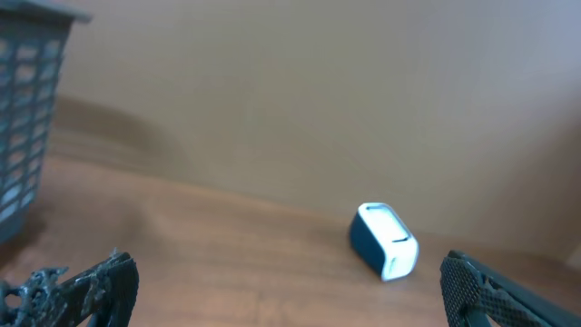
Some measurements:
sideways + vertical offset from gripper axis to the basket at 37,21
Use mm. Count left and down as positive.
(222, -72)

